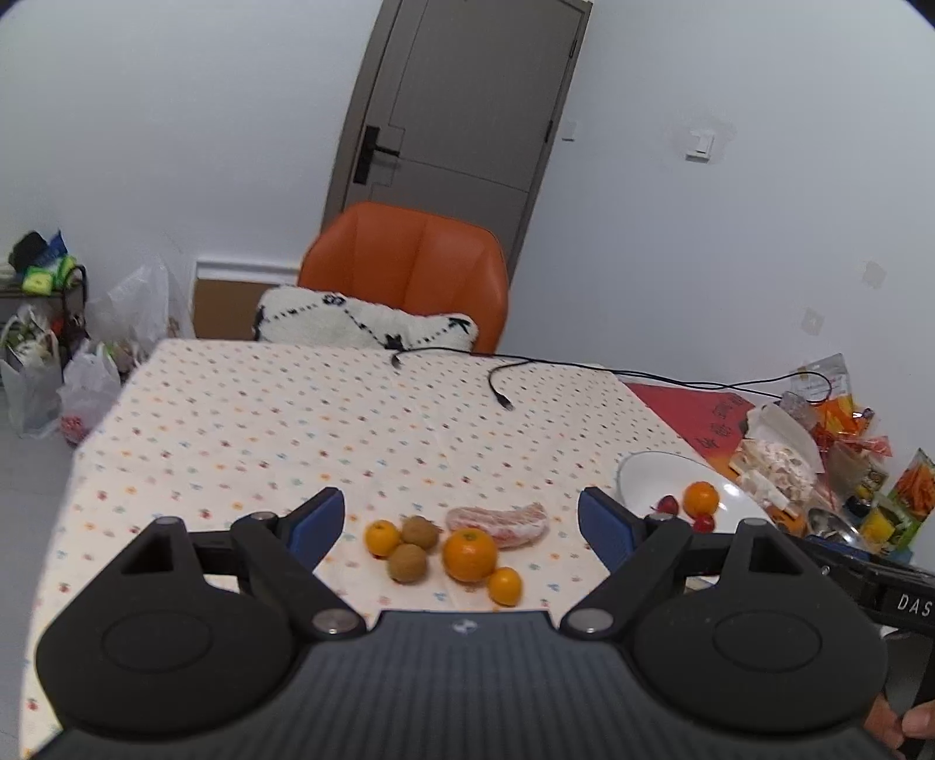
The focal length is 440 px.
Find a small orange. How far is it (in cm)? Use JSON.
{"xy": [468, 552], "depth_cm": 27.3}
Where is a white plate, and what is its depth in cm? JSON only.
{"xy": [647, 476], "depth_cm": 42.5}
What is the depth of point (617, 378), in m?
0.734
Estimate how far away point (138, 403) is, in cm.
33.3
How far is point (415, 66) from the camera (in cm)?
132.3
